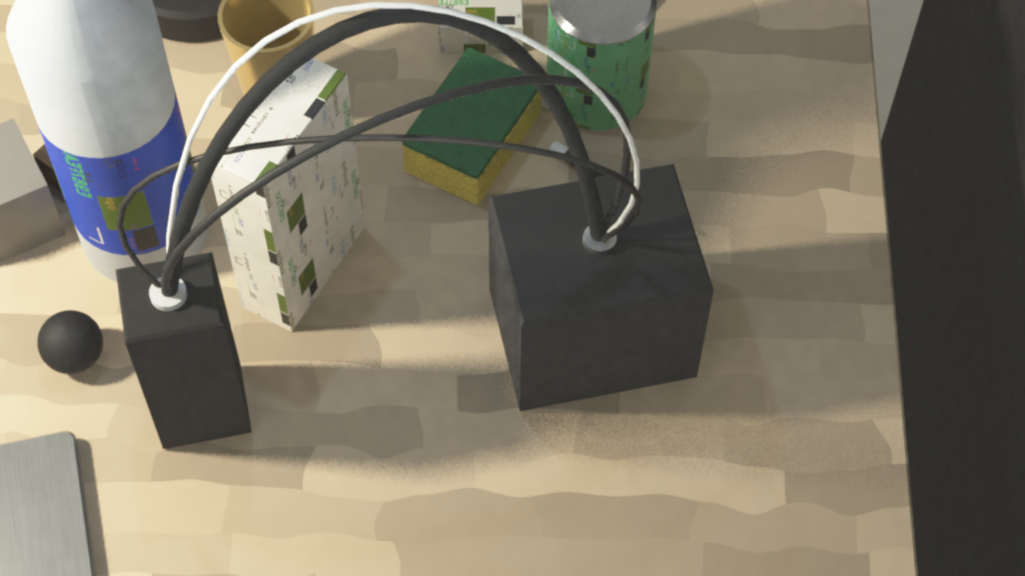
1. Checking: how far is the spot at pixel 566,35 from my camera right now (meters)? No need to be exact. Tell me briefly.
Looks like 1.3 m.
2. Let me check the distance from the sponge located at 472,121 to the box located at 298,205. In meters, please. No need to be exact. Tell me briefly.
Around 0.2 m.
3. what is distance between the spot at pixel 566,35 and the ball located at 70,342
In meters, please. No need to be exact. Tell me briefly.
Somewhere around 0.4 m.
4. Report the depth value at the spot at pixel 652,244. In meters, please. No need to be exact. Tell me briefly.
The depth is 1.2 m.
